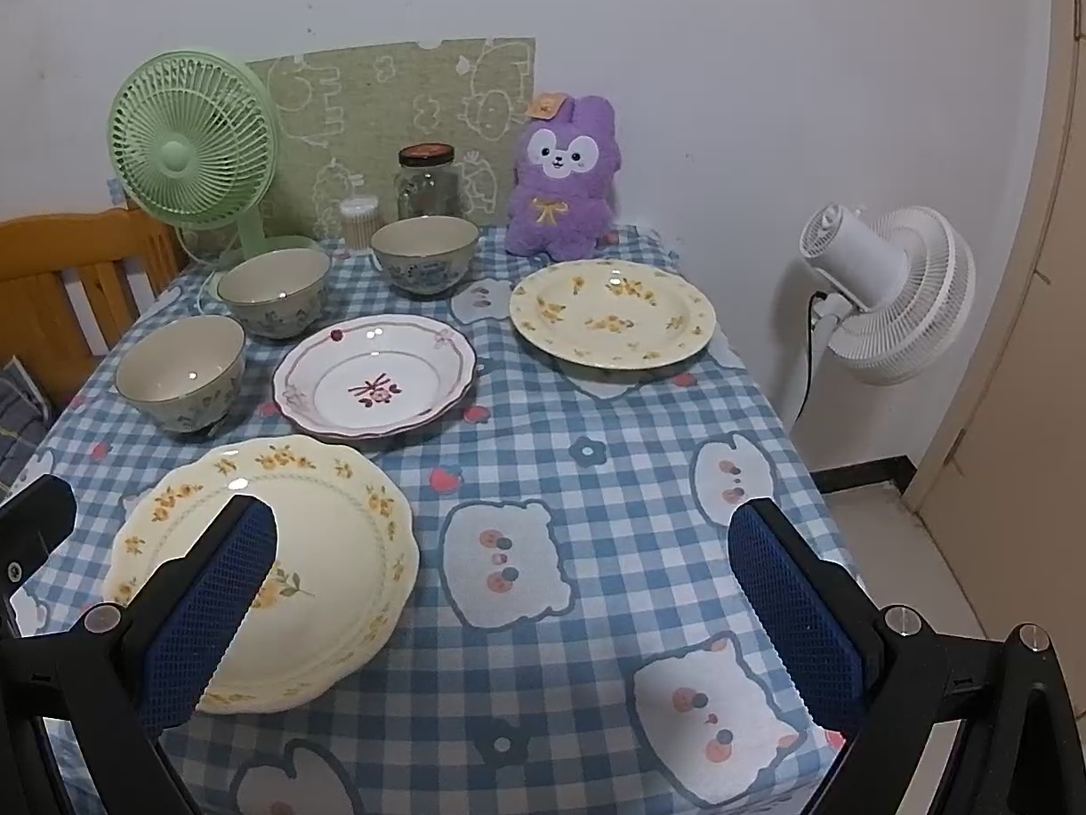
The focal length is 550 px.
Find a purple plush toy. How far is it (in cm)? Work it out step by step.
Location: (567, 161)
Endpoints: (517, 169), (609, 183)
Size in pixels = √((609 - 517)² + (183 - 169)²) = 93 px
True size ≈ 12.0 cm
Distance from the camera = focal length · true size / size in pixels = 550 · 12.0 / 93 = 71.0 cm
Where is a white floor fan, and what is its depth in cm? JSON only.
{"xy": [897, 274], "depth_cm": 63.2}
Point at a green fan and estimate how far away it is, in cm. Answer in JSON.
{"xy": [191, 129], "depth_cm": 47.2}
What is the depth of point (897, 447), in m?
1.16
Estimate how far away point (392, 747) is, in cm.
22.9
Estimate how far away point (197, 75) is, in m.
0.45
